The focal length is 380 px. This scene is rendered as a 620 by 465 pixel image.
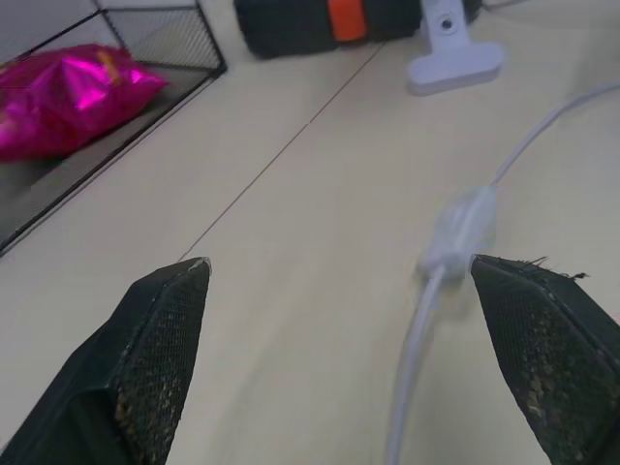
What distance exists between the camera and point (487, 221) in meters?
0.200

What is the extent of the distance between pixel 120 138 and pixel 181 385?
0.376m

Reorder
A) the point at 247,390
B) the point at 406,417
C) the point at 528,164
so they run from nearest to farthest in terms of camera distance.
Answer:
the point at 406,417, the point at 247,390, the point at 528,164

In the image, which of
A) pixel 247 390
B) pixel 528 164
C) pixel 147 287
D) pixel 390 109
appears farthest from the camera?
pixel 390 109

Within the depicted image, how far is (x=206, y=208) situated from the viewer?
27.7 cm

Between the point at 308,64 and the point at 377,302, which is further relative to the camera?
the point at 308,64

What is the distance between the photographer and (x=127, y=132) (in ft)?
1.290

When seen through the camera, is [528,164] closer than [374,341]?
No

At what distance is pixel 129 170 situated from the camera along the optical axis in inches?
13.47

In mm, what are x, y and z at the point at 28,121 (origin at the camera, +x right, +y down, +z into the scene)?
(-273, -110, 366)

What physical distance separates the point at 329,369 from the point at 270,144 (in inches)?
7.53

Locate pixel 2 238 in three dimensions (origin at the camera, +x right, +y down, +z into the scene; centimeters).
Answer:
(-27.1, 0.4, 33.2)

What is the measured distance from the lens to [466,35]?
0.932 feet

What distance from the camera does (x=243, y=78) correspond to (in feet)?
1.293

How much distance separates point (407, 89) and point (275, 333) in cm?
22.3

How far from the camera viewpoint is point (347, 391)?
165mm

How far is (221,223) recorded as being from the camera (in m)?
0.262

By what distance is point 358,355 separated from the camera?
0.576ft

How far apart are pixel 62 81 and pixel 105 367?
40.8 cm

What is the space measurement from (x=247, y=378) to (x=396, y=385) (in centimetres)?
7.1

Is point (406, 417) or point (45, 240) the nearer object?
point (406, 417)

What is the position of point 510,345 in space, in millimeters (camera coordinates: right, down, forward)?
(44, 24, 83)

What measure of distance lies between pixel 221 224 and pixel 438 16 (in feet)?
0.733
